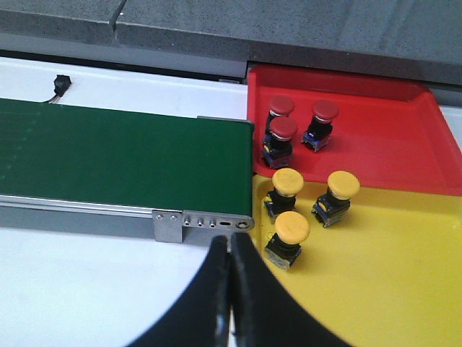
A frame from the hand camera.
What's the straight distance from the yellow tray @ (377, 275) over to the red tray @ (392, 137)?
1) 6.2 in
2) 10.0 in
2)
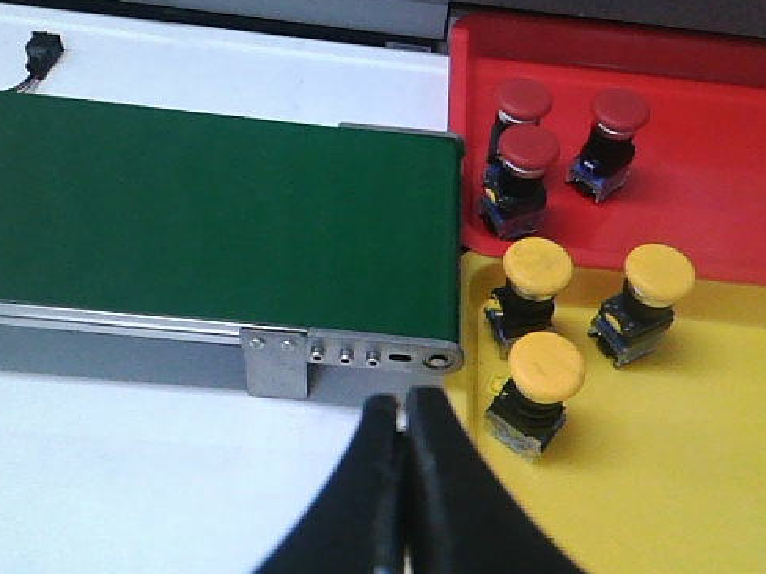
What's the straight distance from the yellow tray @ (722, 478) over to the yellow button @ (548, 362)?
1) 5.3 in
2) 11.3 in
1)
